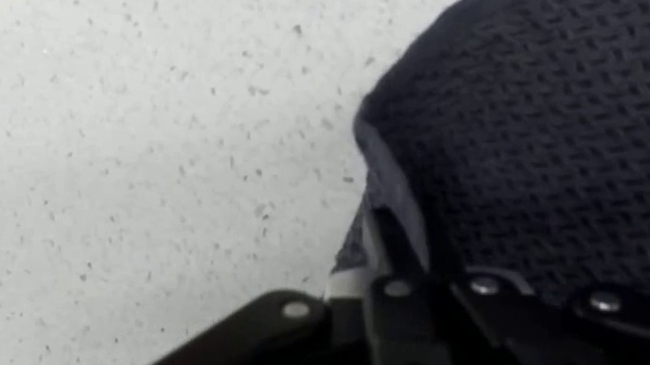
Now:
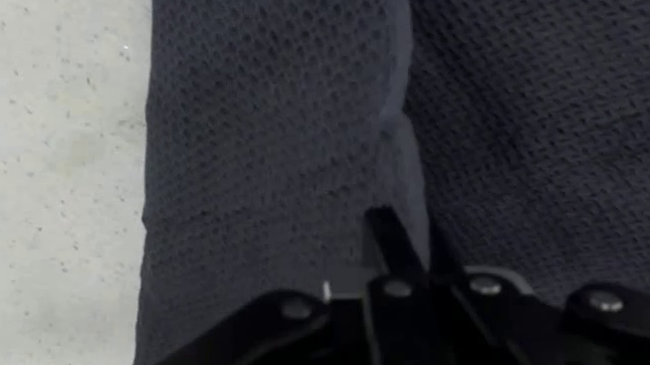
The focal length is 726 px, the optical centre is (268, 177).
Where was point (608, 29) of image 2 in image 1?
out of view
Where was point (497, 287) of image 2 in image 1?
on the gripper
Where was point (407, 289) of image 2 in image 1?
on the gripper
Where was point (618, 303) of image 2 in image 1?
on the gripper
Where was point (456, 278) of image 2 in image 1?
on the gripper
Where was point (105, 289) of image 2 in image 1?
out of view
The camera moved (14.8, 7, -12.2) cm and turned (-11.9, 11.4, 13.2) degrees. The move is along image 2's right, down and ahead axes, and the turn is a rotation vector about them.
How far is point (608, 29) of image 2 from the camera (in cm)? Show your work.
In image 1: out of view, so can't triangulate
Estimated depth ≈ 23.9 cm
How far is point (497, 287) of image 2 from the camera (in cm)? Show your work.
In image 1: it moves with the camera, so can't triangulate
Estimated depth ≈ 12.4 cm
